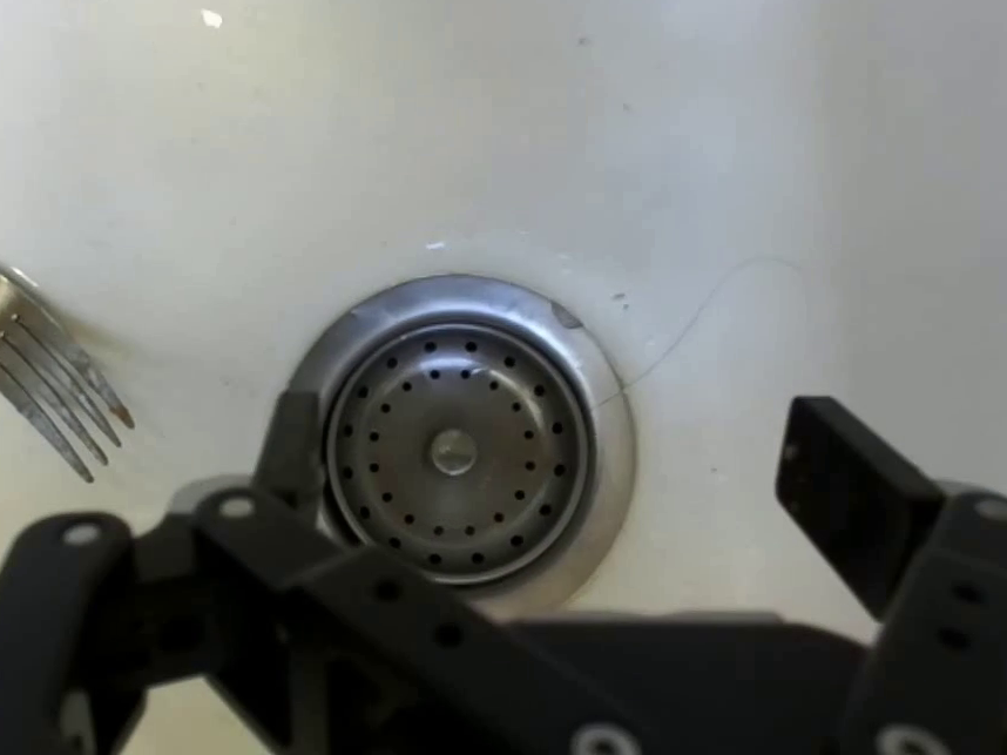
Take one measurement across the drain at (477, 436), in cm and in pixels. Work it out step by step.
Physical size ~ 11.0 cm
Endpoints: (305, 356), (628, 507)
Apparent size = sqrt((628 - 305)**2 + (507 - 356)**2) = 357 px
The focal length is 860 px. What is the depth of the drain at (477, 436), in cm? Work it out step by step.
Depth = focal length * physical size / apparent size = 860 * 11.0 / 357 = 26.5 cm
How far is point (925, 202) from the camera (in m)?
0.261
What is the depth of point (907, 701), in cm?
7.3
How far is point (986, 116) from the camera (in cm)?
25.9
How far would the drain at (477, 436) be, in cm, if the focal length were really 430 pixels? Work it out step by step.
Depth = focal length * physical size / apparent size = 430 * 11.0 / 357 = 13.2 cm
